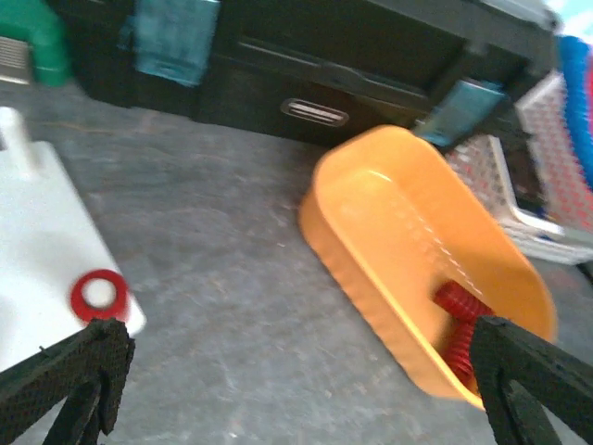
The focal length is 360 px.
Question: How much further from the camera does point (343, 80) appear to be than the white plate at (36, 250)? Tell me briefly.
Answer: That's about 2.2 inches.

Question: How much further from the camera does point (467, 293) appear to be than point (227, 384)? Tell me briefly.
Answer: That's about 3.6 inches.

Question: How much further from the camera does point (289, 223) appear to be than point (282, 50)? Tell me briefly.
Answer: That's about 2.8 inches.

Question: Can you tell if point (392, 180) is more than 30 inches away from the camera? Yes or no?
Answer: no

